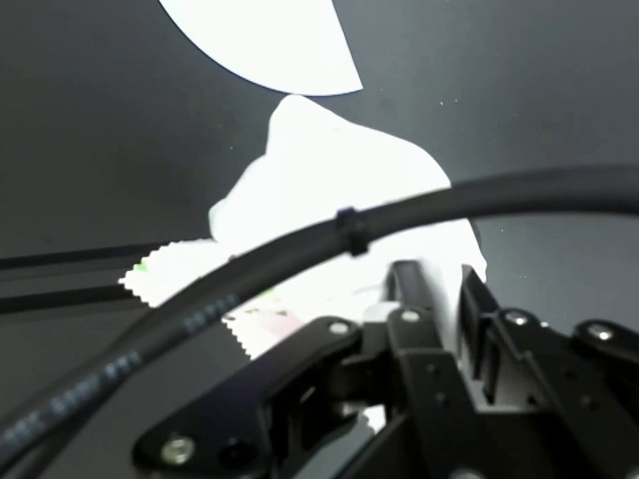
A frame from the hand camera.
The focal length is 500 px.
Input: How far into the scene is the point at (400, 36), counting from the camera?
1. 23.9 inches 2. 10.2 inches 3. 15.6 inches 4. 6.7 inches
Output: 3.
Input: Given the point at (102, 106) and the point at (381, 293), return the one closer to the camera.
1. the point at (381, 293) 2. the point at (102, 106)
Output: 1.
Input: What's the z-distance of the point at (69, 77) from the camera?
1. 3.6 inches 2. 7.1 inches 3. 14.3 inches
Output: 3.
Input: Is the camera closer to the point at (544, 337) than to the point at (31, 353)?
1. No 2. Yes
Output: 2.
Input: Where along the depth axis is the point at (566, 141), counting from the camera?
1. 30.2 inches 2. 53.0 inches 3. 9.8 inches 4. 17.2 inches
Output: 4.
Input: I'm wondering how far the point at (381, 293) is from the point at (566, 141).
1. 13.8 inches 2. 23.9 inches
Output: 1.
